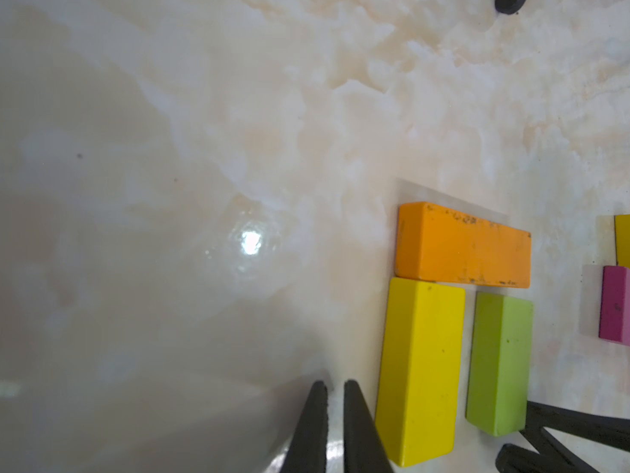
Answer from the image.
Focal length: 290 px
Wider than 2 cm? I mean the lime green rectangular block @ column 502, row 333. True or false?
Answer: True.
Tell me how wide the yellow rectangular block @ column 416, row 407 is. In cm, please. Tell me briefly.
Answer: Approximately 3.2 cm.
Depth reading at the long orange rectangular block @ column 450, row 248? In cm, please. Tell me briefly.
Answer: I'd say 11.6 cm.
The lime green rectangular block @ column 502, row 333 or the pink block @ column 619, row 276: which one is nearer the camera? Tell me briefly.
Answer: The lime green rectangular block sits closer.
